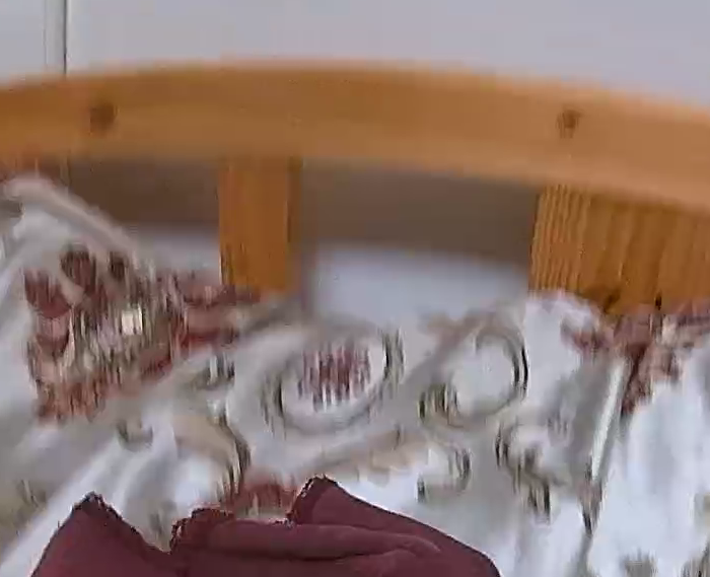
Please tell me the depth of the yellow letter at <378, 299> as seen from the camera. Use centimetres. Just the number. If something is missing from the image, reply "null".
null

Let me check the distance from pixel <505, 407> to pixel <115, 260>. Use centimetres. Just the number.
28.4

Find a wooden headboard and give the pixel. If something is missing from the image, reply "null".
<406, 116>

